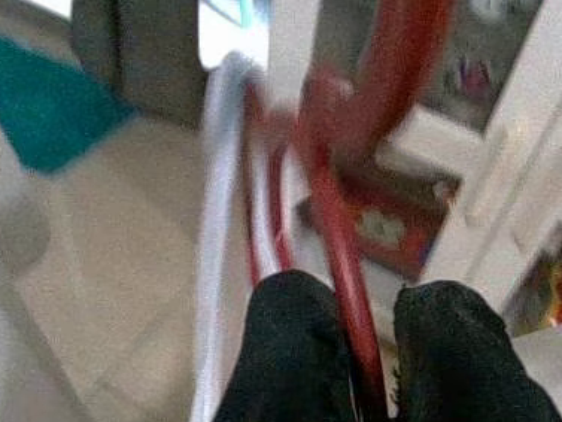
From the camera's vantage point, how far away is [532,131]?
0.642 m

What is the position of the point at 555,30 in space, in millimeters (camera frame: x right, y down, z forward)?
(269, -176, 577)

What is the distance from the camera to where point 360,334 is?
0.082 m

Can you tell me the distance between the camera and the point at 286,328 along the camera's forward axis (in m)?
0.076

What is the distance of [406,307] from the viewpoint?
83mm

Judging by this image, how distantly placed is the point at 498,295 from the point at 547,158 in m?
0.225

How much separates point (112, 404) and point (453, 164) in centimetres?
62.9

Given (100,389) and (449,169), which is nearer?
(449,169)

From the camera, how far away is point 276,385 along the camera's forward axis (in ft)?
0.219

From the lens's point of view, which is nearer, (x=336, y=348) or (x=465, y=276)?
(x=336, y=348)

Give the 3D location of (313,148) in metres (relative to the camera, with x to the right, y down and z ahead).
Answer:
(0.006, -0.010, 0.101)

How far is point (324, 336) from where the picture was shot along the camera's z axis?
3.00 inches

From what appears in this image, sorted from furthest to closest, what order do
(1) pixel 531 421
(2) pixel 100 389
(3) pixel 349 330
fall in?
(2) pixel 100 389 → (3) pixel 349 330 → (1) pixel 531 421

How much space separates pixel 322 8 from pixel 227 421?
72.4 cm

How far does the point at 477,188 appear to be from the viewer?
713 millimetres

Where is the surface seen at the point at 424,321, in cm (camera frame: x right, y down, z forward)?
(1.9, 1.4, 7.7)

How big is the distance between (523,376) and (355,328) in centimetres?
2.4

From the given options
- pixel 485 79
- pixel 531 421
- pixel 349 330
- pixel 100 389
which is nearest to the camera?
pixel 531 421

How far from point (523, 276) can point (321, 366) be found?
76.4 cm

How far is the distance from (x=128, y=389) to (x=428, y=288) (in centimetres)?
94.5

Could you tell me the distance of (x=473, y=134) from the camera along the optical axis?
27.06 inches

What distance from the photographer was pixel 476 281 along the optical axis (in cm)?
79.4
